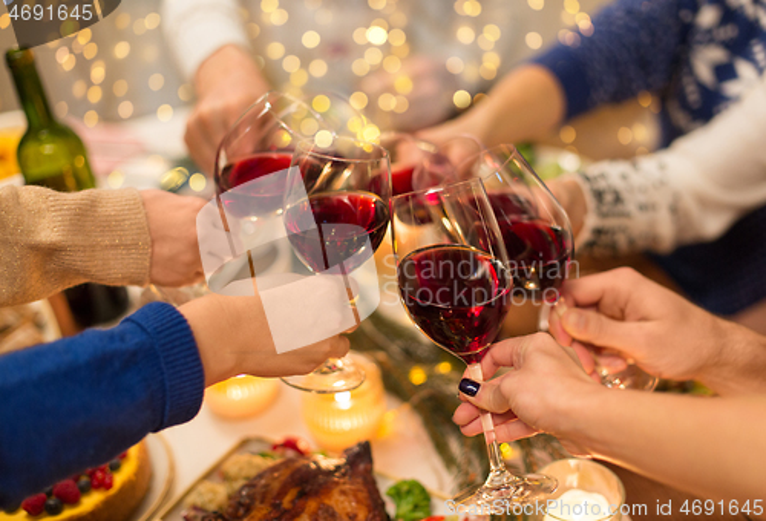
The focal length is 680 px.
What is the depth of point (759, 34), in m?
0.752
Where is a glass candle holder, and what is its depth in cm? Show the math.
Position in the image: (346, 411)
Opposite edges: (314, 440), (380, 379)
Apparent size = sqrt((380 - 314)^2 + (440 - 379)^2) = 90 px
Actual size ≈ 7.2 cm
Distance from the camera = focal length * actual size / apparent size = 680 * 7.2 / 90 = 54.4 cm
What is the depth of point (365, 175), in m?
0.423
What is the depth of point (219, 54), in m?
0.744
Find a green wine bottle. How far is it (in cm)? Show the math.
Position in the image: (62, 175)
Opposite edges: (19, 49), (104, 322)
Apparent size = sqrt((104 - 19)^2 + (322 - 49)^2) = 286 px
Actual size ≈ 28.6 cm
Distance from the camera = focal length * actual size / apparent size = 680 * 28.6 / 286 = 68.0 cm
